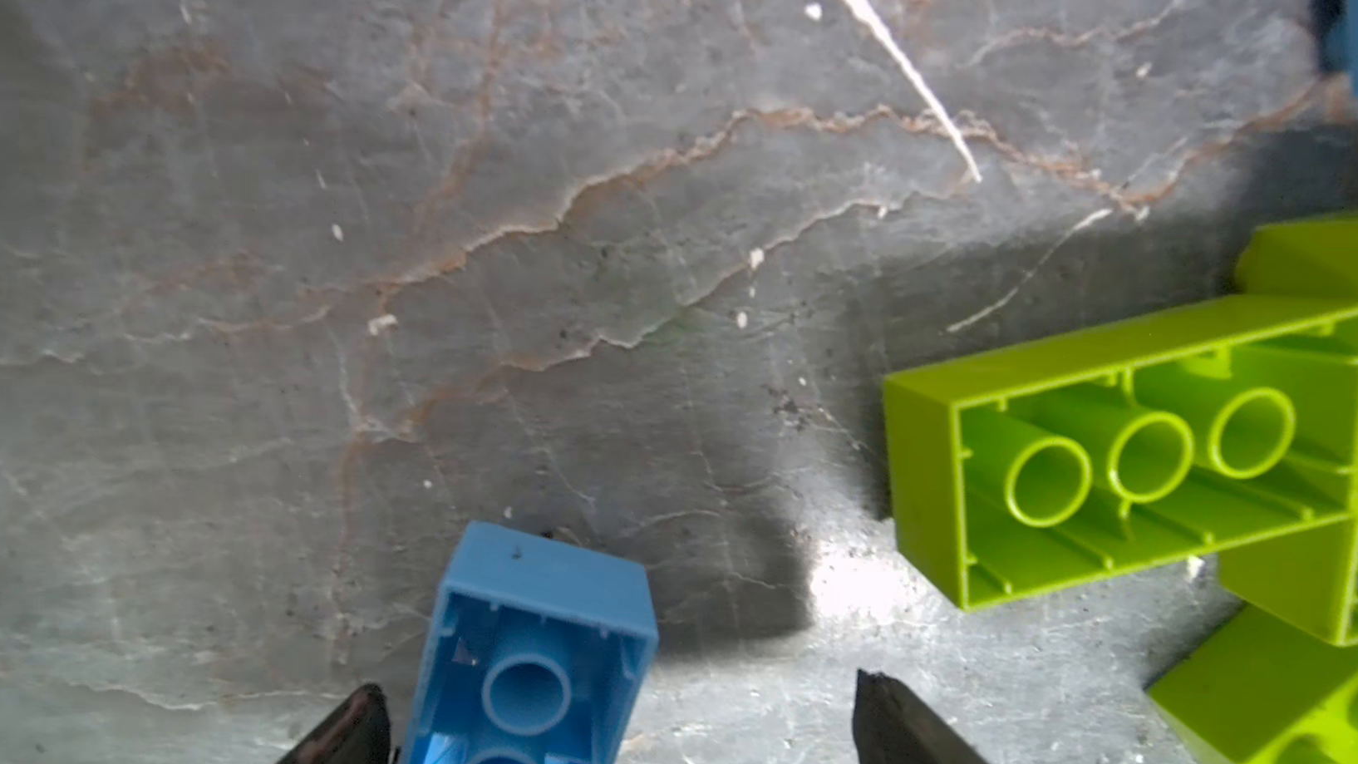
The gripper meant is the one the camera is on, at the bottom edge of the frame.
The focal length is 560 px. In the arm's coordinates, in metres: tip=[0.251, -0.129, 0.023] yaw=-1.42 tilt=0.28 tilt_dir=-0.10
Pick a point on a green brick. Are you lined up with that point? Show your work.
Green brick: pixel (1093, 455)
Going straight down, the gripper lands at: (619, 670)
Error right in the image: about 0.071 m
Error up in the image: about 0.045 m
Image right, in the arm's axes = (cos(yaw), sin(yaw)) = (cos(-1.42), sin(-1.42)) = (0.150, -0.989)
Image up, in the arm's axes = (-sin(yaw), cos(yaw)) = (0.989, 0.150)
Move = error right * image right + error up * image up = 0.071 * (0.150, -0.989) + 0.045 * (0.989, 0.150) = (0.055, -0.063) m
Target = tip + move = (0.251, -0.129) + (0.055, -0.063) = (0.306, -0.192) m
Length of the move = sqrt(0.055^2 + (-0.063)^2) = 0.084 m
Lined up (within 0.02 m)? 0.084 >= 0.02, so no
